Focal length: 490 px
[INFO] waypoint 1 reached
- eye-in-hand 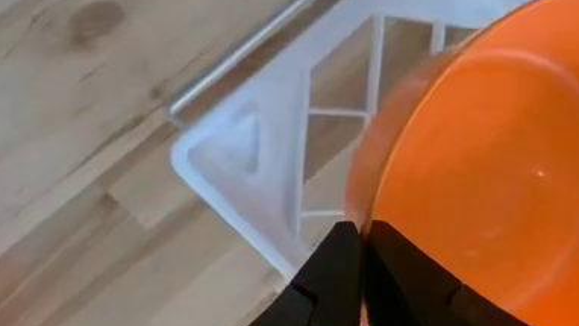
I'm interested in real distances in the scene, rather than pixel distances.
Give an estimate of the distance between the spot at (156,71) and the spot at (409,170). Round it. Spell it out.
Nineteen centimetres.
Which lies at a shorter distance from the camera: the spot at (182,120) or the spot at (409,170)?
The spot at (409,170).
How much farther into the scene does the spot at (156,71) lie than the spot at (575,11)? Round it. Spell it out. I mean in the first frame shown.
Seventeen centimetres.
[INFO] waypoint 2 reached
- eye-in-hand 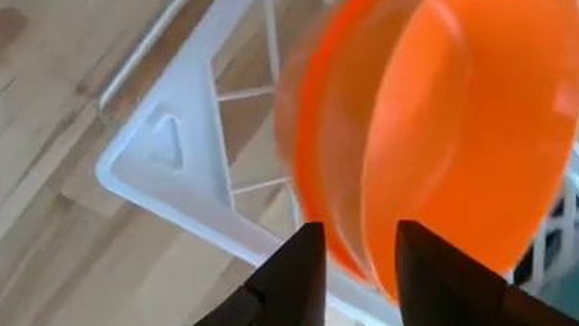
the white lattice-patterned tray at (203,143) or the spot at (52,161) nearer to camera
The white lattice-patterned tray at (203,143).
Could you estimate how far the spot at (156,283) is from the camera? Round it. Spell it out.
Thirty-four centimetres.
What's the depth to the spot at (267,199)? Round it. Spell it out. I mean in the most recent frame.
Thirty-six centimetres.
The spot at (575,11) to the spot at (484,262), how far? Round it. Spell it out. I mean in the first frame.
Eight centimetres.
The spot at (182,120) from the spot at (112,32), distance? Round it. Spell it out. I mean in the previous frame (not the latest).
Six centimetres.
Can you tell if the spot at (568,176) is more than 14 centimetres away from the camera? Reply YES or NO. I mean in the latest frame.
YES.
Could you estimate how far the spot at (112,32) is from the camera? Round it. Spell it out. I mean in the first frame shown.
Twenty-eight centimetres.
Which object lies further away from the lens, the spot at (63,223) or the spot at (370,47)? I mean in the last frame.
The spot at (63,223).
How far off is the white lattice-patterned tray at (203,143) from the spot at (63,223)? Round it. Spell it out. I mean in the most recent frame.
Seventeen centimetres.
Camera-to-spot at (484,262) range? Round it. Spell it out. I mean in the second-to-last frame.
Fifteen centimetres.
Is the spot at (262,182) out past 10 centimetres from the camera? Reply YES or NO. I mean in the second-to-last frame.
YES.
